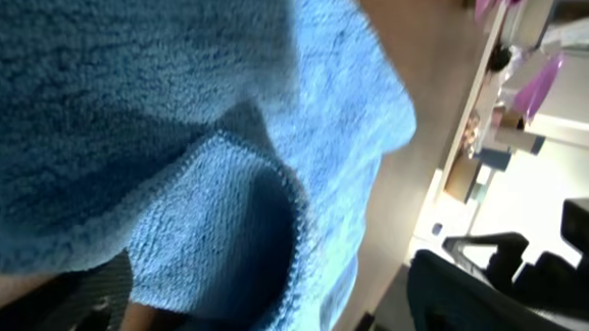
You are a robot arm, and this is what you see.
Measured at the fingertips, my distance to the blue cloth at (175,112) is 51 mm.
